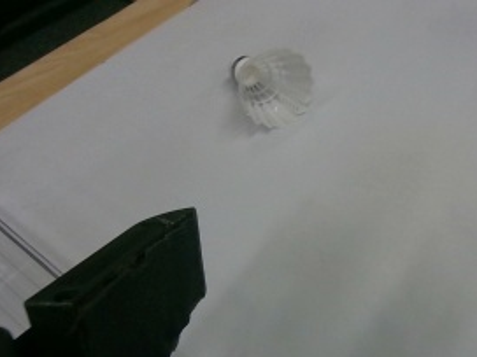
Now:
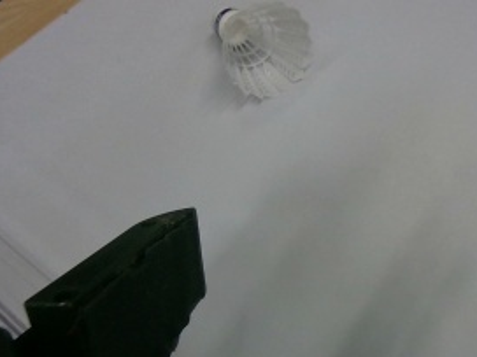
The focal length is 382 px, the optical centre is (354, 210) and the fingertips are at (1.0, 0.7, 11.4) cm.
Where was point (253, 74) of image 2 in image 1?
[263, 109]
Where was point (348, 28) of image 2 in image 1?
[344, 72]
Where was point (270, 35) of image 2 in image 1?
[278, 77]
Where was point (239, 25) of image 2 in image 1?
[251, 69]
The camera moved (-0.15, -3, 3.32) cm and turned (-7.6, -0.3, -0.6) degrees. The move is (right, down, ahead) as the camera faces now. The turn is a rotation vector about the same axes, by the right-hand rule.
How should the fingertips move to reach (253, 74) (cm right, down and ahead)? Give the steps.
In image 1: (263, 109)
Lens distortion: small
With the camera's turn undone = (263, 109) rotated by (7.6, 0.3, 0.6) degrees = (262, 52)
Shift in y = 52 - 74 = -22 px
Pixels from centre = 52 - 210 = -158 px
Depth = (focal length × move down - pixels from centre × move ahead) / shift = (382 × (-3) - (-158) × 3.32) / (-22) = (-1146 - (-524.56)) / (-22) = -621.44 / (-22) = 28.2 cm
Right of the camera = (x - centre x) × depth / focal length = (253 - 354) × 28.2 / 382 = -7.5 cm
Down from the camera = (y - centre y) × depth / focal length = (74 - 210) × 28.2 / 382 = -10.0 cm
Offset = (right, down, depth) - fingertips = (-7.5, -10.0, 28.2) - (1.0, 0.7, 11.4) = (-8.5, -10.7, 16.8) cm
Between the fingers? no
